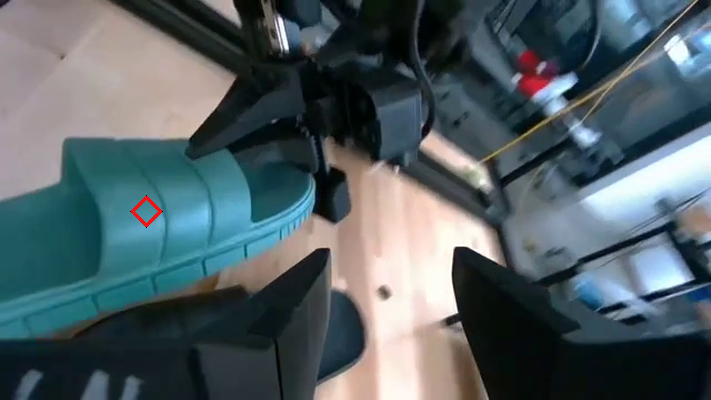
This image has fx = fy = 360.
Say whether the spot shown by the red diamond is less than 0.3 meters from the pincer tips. Yes
